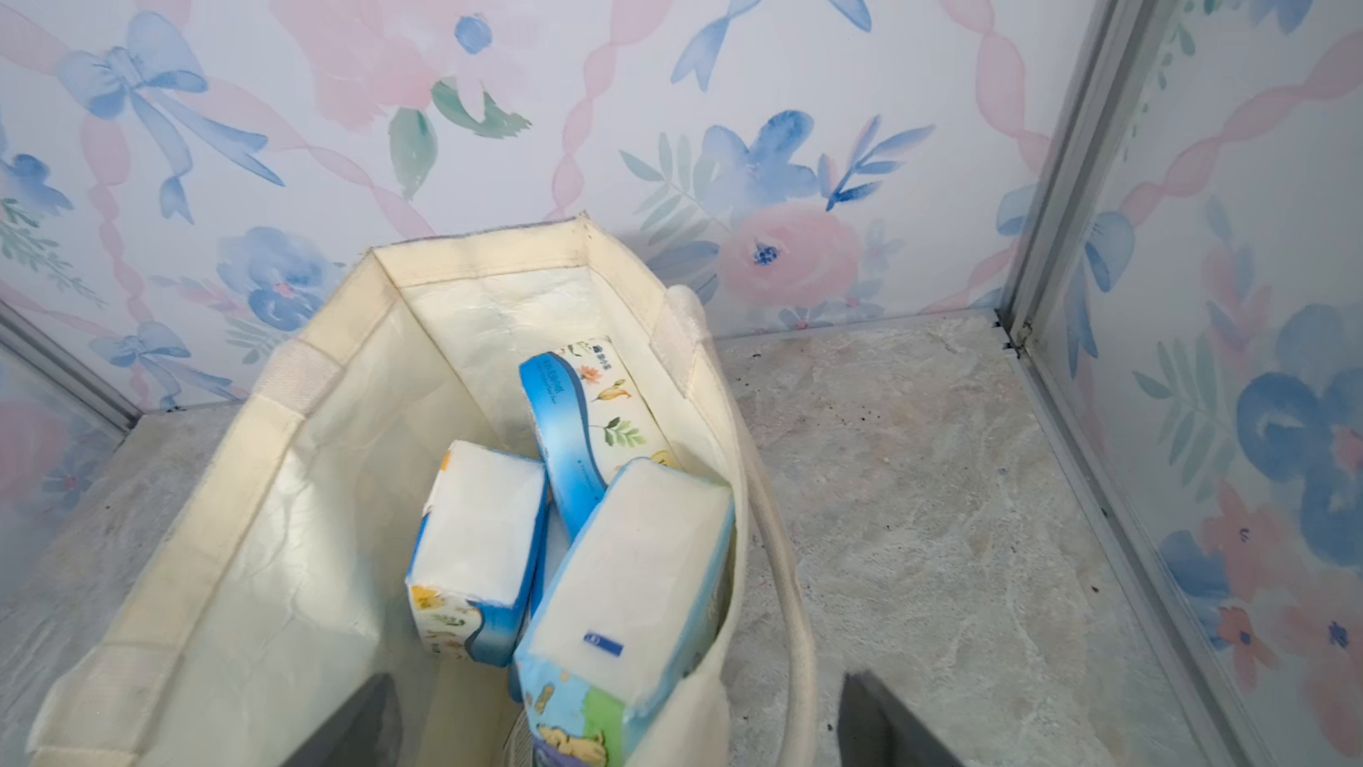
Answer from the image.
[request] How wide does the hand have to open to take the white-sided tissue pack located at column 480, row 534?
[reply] roughly 0.069 metres
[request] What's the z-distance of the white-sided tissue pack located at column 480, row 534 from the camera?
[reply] roughly 0.326 metres
